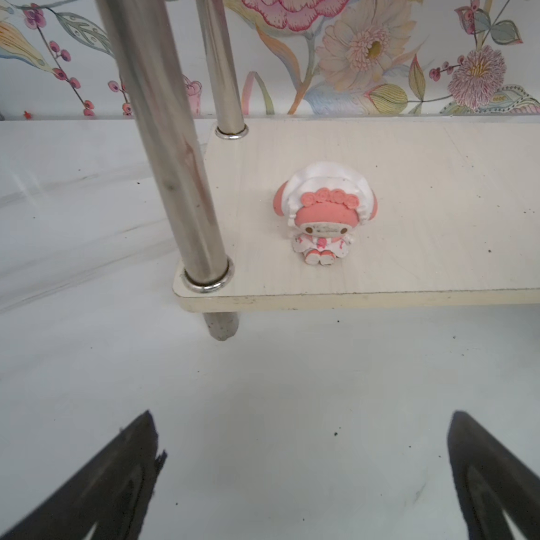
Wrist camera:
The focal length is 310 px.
Input: Starting above the whitish round-headed figurine seen at [323, 213], does the gripper need to move right in the image to reach the chrome leg seen at [175, 150]?
Output: No
Input: A stop to keep the chrome leg seen at [175, 150] from being shoved away by the gripper should go on which side of the chrome leg seen at [175, 150], left or right, in the camera's view?
Output: Left
